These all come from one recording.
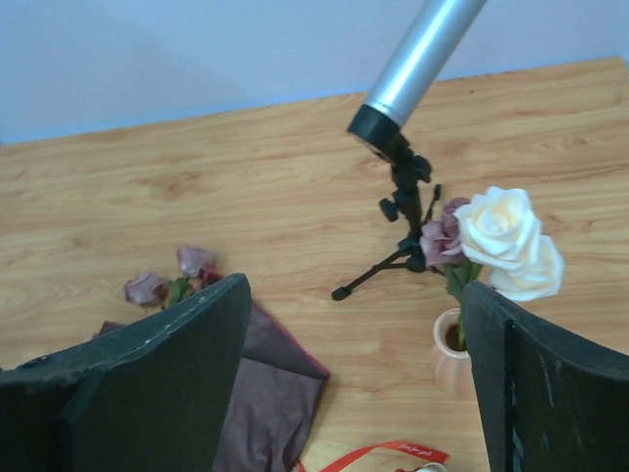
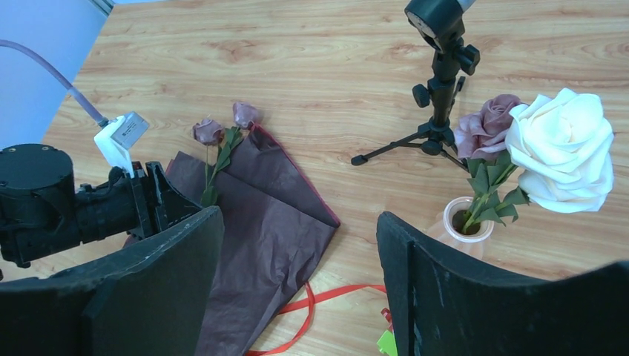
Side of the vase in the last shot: right.
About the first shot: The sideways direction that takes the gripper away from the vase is left.
